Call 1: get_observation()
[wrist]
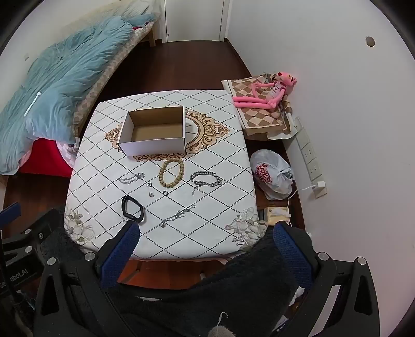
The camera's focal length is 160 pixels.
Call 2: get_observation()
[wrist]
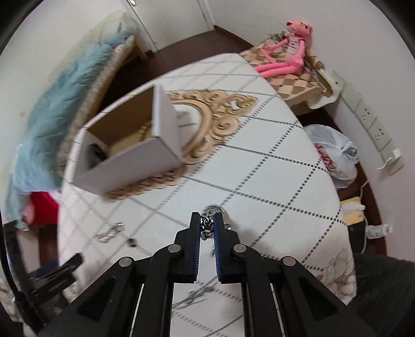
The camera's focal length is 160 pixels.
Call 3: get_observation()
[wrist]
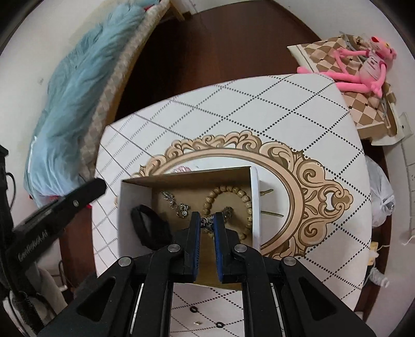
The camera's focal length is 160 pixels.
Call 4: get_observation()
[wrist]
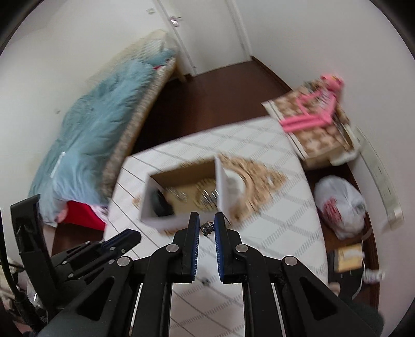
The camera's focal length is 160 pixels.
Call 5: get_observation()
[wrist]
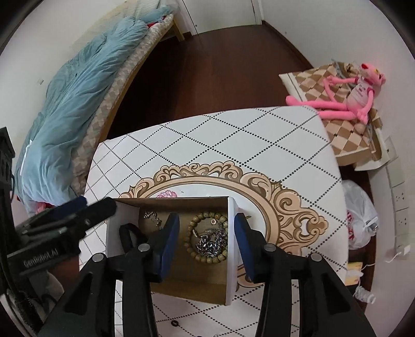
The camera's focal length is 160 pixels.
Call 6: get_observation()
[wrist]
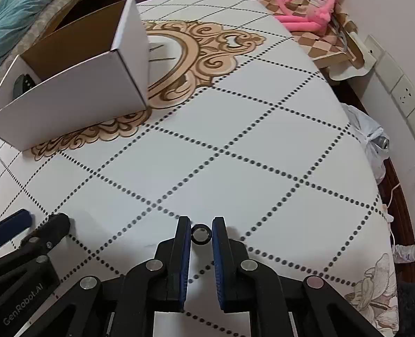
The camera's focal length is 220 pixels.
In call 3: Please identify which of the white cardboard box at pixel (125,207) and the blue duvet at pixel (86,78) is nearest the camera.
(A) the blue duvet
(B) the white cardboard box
(B)
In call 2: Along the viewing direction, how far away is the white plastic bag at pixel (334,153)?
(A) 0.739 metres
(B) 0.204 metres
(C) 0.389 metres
(C)
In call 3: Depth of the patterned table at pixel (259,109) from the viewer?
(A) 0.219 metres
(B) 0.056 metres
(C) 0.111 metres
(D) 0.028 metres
(A)
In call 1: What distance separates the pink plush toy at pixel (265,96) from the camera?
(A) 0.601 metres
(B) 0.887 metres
(B)
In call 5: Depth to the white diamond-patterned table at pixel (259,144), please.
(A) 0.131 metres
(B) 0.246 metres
(B)
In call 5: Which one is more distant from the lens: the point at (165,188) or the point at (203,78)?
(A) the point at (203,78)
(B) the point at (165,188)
(A)
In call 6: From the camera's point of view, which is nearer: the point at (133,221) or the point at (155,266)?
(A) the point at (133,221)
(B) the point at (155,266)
(B)
